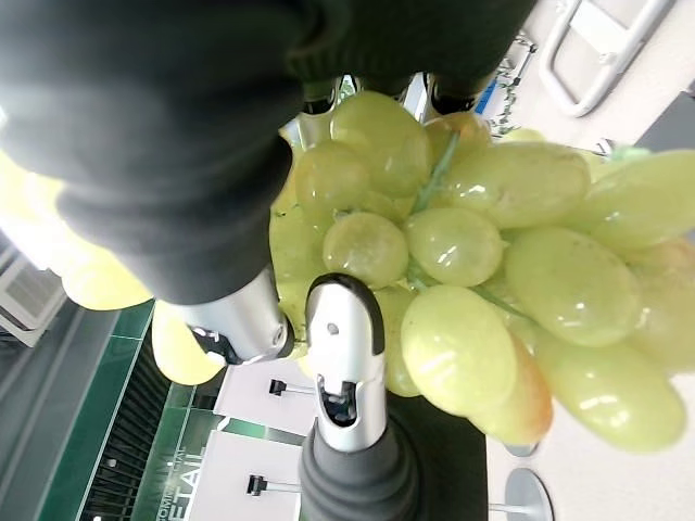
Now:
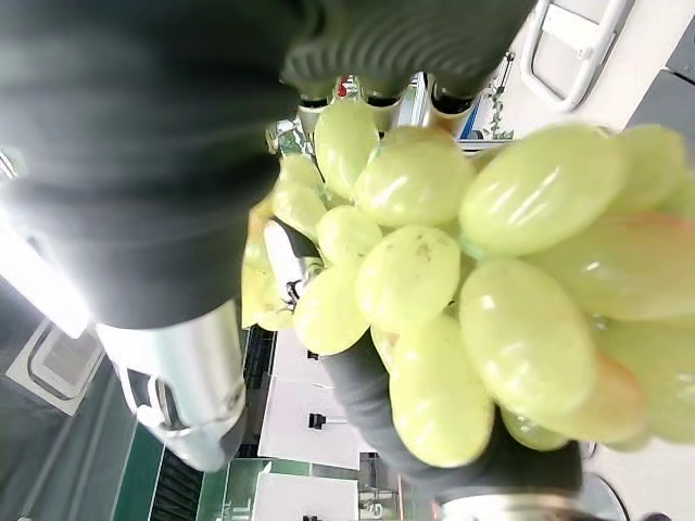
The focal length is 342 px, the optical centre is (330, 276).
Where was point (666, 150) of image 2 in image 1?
out of view
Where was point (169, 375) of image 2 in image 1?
moved
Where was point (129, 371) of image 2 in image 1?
moved
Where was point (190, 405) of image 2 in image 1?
moved
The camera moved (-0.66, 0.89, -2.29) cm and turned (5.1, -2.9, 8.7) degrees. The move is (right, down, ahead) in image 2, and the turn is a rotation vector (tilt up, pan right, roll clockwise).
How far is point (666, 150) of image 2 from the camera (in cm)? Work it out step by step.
In image 1: out of view, so can't triangulate
Estimated depth ≈ 7.7 cm
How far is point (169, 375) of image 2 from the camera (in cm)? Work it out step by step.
In image 1: it moved, so can't triangulate
Estimated depth ≈ 9.4 cm
